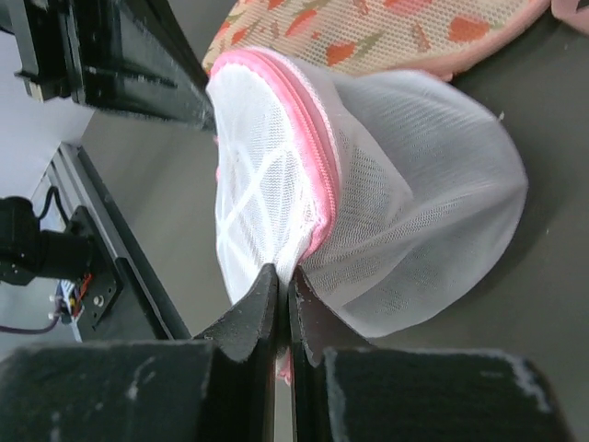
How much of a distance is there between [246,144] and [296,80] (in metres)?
0.037

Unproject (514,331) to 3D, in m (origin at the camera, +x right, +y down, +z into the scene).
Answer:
(0.124, 0.061, 0.201)

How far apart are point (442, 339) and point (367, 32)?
0.207 metres

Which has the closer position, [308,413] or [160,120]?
[308,413]

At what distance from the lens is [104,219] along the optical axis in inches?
20.26

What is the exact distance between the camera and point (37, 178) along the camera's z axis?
69.2cm

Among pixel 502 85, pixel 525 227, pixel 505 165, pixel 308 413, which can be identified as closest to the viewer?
pixel 308 413

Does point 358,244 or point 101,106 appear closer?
point 358,244

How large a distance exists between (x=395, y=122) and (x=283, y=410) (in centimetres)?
12.5

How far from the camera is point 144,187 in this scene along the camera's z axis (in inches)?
18.41

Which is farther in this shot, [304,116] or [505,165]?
[505,165]

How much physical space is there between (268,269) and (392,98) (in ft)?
0.313

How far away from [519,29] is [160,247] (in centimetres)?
38.3

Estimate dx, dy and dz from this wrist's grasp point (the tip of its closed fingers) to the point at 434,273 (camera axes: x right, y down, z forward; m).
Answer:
(0.077, 0.006, 0.038)

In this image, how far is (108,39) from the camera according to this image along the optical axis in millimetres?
189

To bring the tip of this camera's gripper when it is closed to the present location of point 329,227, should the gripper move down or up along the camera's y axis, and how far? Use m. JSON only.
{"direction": "up", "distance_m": 0.019}

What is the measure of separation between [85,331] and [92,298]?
0.148ft

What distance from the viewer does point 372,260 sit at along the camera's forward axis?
153 mm

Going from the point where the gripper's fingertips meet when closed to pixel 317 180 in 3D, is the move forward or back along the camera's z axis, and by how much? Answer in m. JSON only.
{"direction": "back", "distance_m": 0.029}

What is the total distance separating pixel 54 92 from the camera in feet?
0.638

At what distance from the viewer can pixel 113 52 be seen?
0.631 feet

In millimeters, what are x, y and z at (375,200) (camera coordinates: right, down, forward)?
(32, -9, 142)

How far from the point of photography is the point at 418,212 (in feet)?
0.510

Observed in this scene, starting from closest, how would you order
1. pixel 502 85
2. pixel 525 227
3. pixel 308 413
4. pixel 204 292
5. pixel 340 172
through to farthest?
pixel 308 413 → pixel 340 172 → pixel 525 227 → pixel 502 85 → pixel 204 292

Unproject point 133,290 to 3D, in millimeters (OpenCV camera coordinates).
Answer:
(-193, 80, 432)

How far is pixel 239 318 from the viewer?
0.293 feet

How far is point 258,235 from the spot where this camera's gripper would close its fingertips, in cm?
1.9
